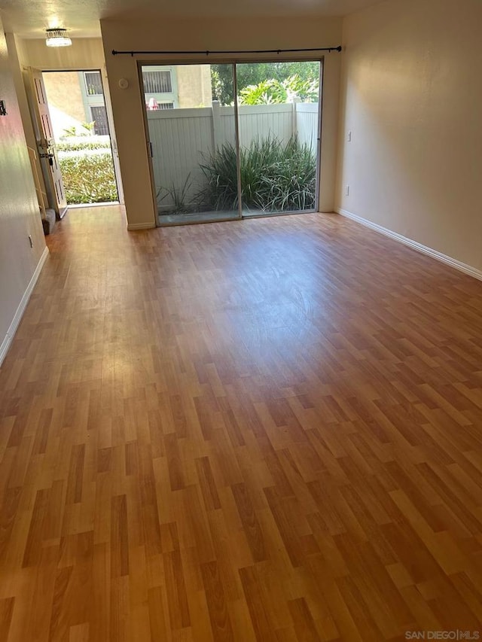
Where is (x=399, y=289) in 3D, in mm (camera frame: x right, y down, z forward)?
(1345, -268, 3896)

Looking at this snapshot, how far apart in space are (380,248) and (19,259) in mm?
3573

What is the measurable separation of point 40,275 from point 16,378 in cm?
204

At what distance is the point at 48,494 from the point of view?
1.91 metres

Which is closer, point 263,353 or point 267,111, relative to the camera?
point 263,353

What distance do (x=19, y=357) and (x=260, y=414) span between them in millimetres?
1706

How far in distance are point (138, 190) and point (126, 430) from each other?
14.6 ft

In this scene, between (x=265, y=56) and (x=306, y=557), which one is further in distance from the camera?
(x=265, y=56)

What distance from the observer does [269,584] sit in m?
1.51

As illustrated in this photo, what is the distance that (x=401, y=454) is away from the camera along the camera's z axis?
2045mm

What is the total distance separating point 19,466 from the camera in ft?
6.79

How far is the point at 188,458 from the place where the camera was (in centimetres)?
208

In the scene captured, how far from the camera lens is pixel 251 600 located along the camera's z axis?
146 cm

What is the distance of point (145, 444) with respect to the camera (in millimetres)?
2178

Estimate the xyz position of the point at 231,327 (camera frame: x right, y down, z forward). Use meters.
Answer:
(-0.07, 0.04, 3.32)

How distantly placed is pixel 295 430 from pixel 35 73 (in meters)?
6.88

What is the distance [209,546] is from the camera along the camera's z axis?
1.65 m

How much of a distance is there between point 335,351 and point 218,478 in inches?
51.1

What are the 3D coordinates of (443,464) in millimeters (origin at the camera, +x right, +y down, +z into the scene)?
(872, 615, 1974)

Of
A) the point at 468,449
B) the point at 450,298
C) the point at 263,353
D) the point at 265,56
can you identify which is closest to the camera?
the point at 468,449

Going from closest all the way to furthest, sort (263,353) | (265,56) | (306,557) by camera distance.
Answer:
(306,557), (263,353), (265,56)

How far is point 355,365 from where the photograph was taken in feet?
9.09

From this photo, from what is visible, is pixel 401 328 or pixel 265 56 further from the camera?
pixel 265 56
